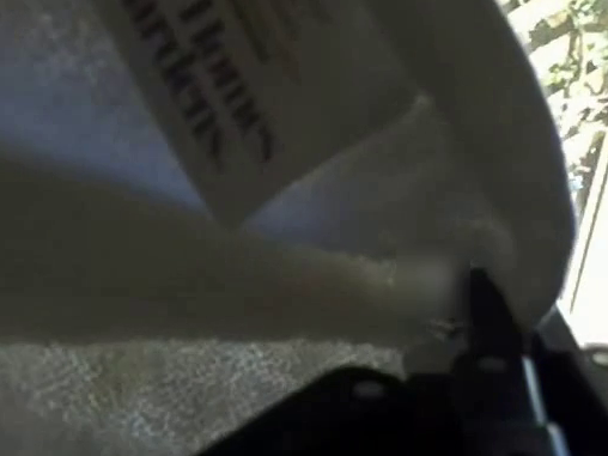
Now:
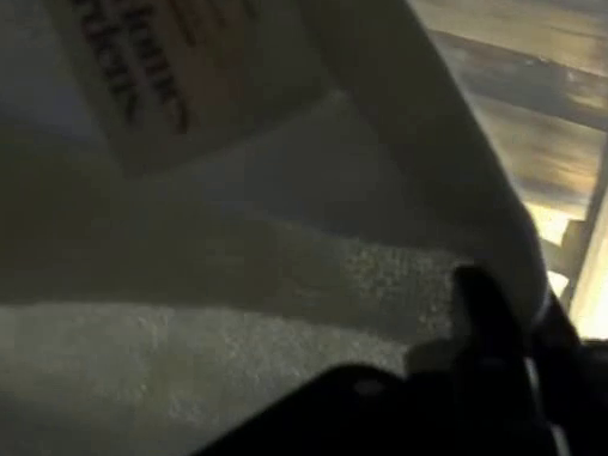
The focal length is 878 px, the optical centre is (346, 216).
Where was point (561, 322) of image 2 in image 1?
on the gripper
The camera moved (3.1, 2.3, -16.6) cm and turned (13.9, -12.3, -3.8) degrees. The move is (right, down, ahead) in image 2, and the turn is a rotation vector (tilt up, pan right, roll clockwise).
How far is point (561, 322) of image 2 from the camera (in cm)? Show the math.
Match in image 1: it moves with the camera, so can't triangulate
Estimated depth: about 14.6 cm
